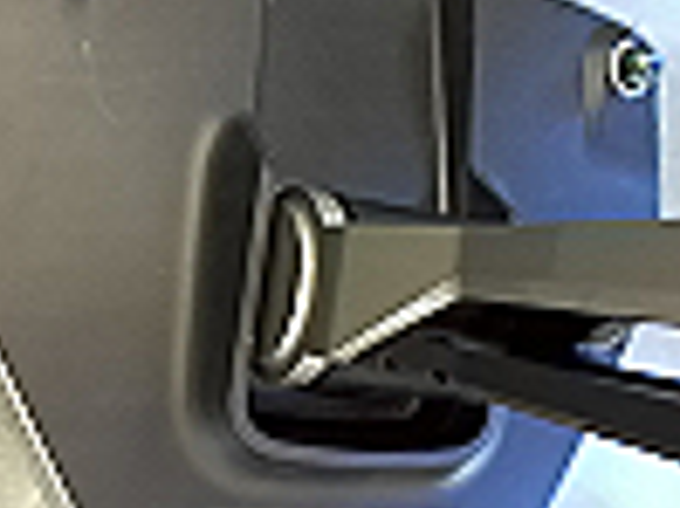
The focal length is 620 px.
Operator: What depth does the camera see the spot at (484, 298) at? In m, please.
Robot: 0.283 m
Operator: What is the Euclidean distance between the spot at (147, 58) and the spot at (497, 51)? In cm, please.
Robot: 31.0 cm
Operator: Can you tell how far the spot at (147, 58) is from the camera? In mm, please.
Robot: 409 mm
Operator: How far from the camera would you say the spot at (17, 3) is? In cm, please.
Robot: 37.3 cm
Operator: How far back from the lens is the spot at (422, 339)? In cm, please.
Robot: 30.8 cm
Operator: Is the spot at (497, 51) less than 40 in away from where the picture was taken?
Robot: Yes
